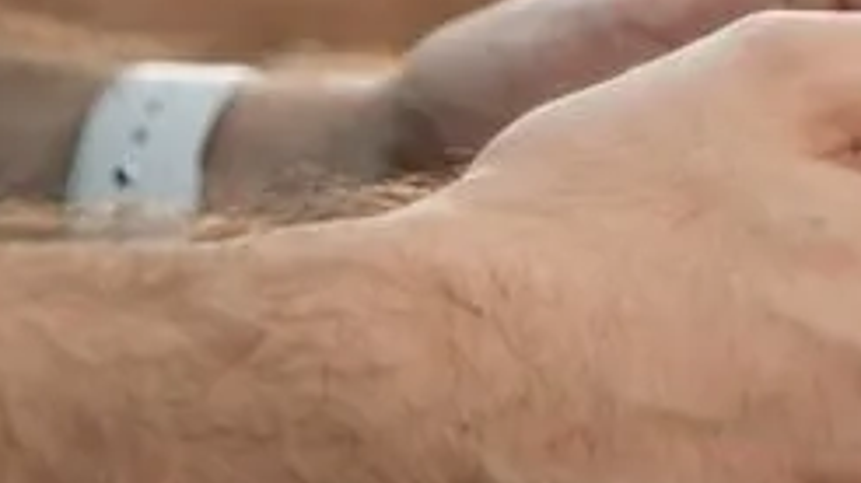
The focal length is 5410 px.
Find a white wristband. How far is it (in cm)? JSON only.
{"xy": [152, 141], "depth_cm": 88.2}
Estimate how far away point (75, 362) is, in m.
0.716
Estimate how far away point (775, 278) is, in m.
0.753
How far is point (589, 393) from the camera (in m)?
0.741
